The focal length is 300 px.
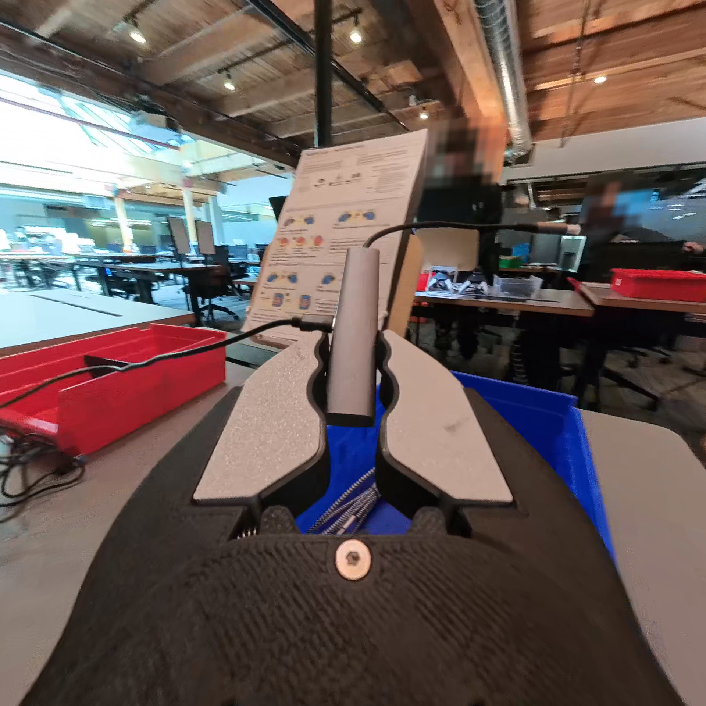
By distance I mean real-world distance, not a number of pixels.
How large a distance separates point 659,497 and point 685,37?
572.2 cm

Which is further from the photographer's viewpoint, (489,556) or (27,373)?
(27,373)

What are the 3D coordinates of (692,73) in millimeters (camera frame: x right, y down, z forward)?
(4526, -3722, 3947)

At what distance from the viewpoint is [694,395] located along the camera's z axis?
2095 mm

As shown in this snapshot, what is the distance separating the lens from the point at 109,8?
326.1 centimetres

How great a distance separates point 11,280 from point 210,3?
458.1 centimetres

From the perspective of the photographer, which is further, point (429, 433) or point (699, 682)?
point (699, 682)

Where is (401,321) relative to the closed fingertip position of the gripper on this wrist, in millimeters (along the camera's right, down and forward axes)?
(77, -42, 323)

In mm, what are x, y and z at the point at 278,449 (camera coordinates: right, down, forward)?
(-19, 24, 74)

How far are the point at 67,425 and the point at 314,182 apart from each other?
0.58 meters

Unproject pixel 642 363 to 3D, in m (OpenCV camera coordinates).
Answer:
(2.602, 0.094, 2.662)

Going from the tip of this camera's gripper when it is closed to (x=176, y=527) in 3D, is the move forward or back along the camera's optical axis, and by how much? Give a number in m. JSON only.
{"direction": "back", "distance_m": 0.087}

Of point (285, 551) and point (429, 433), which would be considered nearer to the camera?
point (285, 551)

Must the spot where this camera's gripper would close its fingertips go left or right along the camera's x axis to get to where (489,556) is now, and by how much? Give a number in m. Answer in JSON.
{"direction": "right", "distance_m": 0.023}

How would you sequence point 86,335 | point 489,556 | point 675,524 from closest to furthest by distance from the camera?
1. point 489,556
2. point 675,524
3. point 86,335

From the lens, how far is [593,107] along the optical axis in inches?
188.99

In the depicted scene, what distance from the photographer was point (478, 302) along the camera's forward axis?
154.7 centimetres

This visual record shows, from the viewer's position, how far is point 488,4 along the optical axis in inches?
86.13

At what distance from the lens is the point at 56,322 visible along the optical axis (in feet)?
2.94

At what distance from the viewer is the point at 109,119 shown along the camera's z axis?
4838 mm

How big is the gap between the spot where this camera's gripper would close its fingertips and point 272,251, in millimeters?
539

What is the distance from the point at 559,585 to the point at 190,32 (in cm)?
570.8

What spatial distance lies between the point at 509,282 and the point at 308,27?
4.08 meters

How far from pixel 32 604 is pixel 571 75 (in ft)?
19.73

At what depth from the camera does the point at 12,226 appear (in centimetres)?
464.5

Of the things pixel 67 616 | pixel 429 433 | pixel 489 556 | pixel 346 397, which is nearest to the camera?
pixel 489 556

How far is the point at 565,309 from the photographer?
136.5 cm
